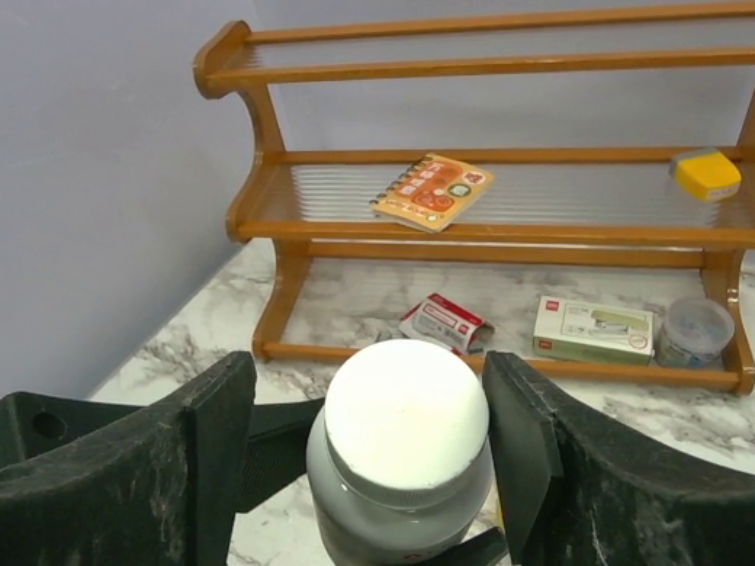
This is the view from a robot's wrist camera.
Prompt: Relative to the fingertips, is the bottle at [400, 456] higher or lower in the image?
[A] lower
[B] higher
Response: [A] lower

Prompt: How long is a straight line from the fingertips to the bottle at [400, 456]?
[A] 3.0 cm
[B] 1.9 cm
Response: [A] 3.0 cm

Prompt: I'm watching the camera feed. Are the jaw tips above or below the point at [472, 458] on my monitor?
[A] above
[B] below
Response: [A] above

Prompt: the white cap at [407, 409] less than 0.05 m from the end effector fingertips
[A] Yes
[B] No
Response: [A] Yes

